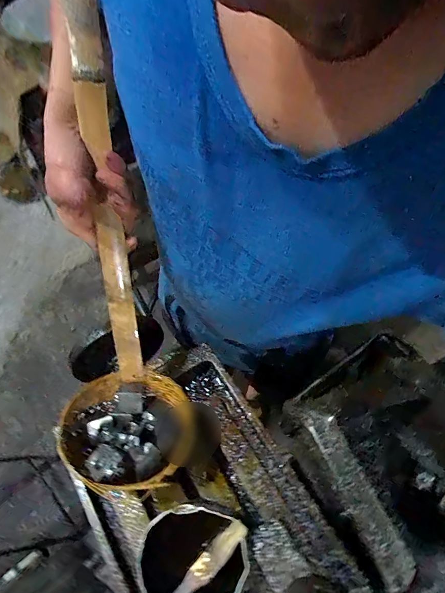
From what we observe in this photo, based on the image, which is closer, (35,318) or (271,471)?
(271,471)

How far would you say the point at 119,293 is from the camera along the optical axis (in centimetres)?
37.9

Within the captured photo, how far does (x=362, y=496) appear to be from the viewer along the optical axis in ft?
1.180

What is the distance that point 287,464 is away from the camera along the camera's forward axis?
40.3cm

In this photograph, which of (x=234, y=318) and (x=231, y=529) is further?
(x=234, y=318)

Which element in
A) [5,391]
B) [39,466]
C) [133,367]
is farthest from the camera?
[5,391]

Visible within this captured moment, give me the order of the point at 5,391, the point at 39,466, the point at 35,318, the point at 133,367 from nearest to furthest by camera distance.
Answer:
the point at 133,367 < the point at 39,466 < the point at 5,391 < the point at 35,318

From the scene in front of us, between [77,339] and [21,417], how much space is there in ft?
1.304

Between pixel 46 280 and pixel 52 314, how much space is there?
250mm

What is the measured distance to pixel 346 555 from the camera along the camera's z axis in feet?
1.115

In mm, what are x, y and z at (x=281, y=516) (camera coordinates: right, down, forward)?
(71, 267, 376)

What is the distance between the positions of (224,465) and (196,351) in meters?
0.162

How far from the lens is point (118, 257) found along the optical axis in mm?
373

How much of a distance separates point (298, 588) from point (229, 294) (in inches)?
13.05

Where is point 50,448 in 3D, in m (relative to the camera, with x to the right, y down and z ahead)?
(-0.633, 0.559, 1.181)

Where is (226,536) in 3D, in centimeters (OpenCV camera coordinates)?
(0.4, 24.2, 31.0)

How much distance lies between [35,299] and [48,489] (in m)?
0.807

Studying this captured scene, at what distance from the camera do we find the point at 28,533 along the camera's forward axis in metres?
1.049

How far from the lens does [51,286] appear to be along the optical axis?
1703 millimetres

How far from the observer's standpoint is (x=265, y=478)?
15.36 inches

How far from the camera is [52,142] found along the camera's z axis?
339mm

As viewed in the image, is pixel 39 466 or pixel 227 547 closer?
pixel 227 547

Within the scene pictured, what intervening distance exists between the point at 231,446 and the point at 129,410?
13.8 centimetres
